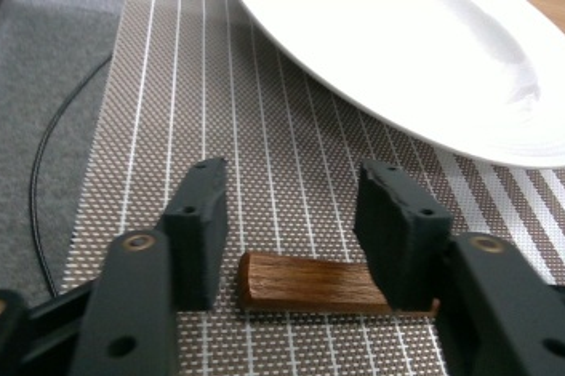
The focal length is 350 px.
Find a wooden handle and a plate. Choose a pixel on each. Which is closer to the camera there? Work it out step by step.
Wooden handle: at (295, 284), depth ≈ 10.3 cm
Plate: at (464, 69), depth ≈ 21.1 cm
Depths: 10.3 < 21.1
Answer: wooden handle
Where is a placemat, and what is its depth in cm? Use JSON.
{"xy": [210, 98], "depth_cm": 14.9}
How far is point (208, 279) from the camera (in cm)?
7.5
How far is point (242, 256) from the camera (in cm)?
11.0
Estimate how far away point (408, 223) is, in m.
0.07
